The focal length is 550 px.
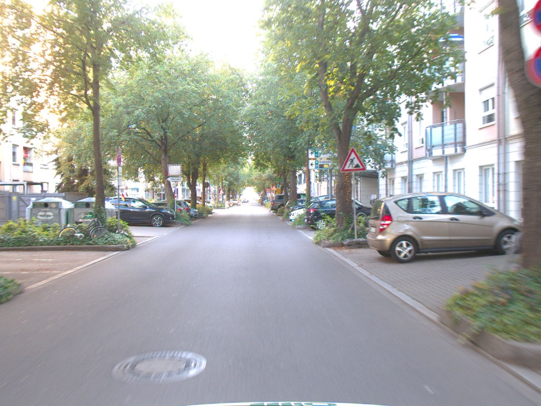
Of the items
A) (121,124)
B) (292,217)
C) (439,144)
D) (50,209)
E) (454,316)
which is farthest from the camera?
(292,217)

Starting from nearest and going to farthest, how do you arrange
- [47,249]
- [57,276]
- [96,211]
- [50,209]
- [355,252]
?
[57,276]
[355,252]
[47,249]
[96,211]
[50,209]

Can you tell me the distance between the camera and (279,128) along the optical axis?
2932 centimetres

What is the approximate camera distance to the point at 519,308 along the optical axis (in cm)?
565

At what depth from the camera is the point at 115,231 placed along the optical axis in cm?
1893

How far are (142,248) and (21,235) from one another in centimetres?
398

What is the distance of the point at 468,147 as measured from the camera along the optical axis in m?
22.8

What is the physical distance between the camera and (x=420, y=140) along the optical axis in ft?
99.2

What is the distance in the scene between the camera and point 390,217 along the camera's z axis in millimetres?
13097

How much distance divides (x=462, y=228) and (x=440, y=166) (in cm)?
1406

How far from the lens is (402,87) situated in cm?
1937

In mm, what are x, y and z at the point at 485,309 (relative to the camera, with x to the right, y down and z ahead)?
(2401, 1129, 6123)

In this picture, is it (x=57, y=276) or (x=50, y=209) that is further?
(x=50, y=209)

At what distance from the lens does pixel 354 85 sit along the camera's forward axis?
17.4m

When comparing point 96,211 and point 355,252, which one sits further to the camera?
point 96,211

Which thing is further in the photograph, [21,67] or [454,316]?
[21,67]

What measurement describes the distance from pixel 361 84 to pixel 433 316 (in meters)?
10.5

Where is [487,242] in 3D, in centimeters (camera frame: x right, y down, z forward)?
(502, 86, 1270)

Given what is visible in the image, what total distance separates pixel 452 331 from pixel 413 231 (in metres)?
6.55

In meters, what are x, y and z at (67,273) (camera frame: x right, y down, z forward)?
(-4.63, 1.54, 12.42)

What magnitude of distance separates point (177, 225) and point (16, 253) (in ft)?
56.0

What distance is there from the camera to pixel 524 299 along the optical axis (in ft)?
19.4

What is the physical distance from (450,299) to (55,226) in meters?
14.6
